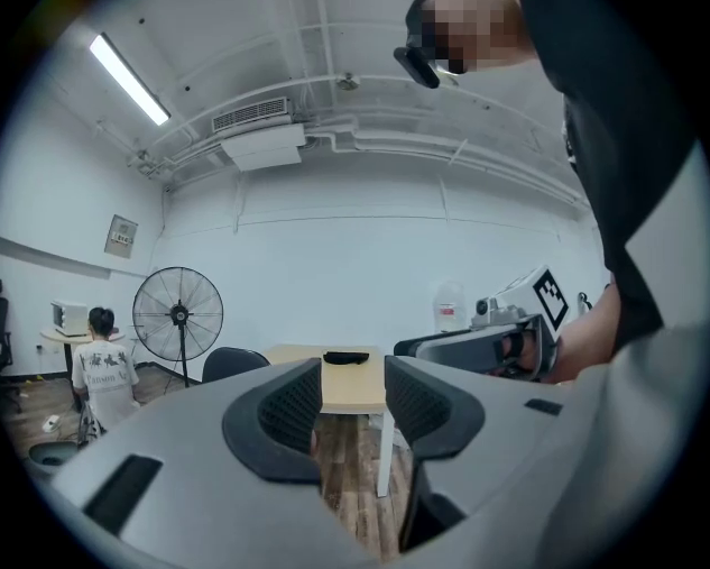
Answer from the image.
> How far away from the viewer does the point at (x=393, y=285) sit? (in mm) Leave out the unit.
1838
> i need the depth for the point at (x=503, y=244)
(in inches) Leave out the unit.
75.8
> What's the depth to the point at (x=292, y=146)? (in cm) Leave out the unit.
155.2
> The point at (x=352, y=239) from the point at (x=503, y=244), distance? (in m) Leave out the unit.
2.172
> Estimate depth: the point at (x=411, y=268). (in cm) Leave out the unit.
186.1
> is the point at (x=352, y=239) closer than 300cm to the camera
yes
